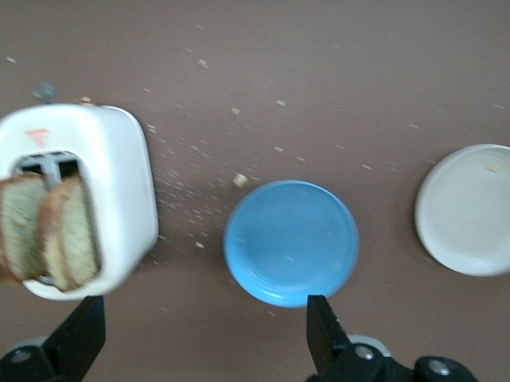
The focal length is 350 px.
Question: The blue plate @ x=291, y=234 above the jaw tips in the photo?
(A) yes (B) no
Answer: (A)

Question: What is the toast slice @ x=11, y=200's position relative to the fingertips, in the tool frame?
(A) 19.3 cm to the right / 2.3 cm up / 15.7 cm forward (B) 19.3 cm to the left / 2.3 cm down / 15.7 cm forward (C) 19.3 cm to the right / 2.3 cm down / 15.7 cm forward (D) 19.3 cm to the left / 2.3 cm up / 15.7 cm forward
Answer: (D)

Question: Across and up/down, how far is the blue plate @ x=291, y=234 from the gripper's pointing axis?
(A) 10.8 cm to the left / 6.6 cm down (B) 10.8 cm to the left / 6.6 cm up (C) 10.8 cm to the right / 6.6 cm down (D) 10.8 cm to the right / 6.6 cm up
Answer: (C)

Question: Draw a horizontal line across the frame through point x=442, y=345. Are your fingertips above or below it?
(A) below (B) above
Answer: (B)

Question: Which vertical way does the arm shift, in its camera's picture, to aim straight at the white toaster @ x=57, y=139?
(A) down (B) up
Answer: (B)

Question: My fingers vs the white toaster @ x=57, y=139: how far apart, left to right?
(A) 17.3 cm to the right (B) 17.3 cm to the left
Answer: (B)

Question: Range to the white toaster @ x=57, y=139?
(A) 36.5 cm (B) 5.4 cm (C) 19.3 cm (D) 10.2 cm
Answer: (A)

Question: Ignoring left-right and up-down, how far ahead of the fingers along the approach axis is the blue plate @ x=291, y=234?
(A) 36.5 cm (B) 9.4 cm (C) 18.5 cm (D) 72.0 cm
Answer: (A)

